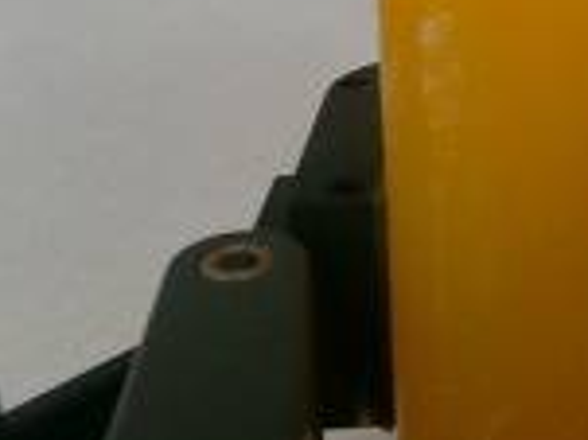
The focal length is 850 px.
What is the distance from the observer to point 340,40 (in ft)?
0.60

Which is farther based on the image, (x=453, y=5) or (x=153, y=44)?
(x=153, y=44)

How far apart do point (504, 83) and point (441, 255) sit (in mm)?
16

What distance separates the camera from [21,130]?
0.619 ft

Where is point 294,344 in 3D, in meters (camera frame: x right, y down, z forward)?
(0.000, 0.010, 0.069)

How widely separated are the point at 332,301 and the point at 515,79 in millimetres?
30

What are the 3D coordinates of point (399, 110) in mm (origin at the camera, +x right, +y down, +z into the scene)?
(9, -10, 74)

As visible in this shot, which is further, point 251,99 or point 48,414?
point 251,99

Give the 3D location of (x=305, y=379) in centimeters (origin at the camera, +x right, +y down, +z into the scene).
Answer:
(0.1, 1.2, 6.6)

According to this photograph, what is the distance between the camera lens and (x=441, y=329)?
7.3 centimetres

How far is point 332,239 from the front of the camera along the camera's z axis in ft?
0.28

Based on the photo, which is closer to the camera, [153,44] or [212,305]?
[212,305]

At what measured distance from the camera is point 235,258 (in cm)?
8.3

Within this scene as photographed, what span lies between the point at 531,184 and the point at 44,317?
13.5 centimetres

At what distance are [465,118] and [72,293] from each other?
0.13 m

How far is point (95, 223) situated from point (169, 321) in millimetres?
116

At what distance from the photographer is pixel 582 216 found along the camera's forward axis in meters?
0.07

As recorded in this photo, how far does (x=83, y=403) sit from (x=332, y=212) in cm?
2.7

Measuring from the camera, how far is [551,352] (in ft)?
0.23

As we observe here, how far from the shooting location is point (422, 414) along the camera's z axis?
0.07 metres

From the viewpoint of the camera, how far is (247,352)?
0.225 ft
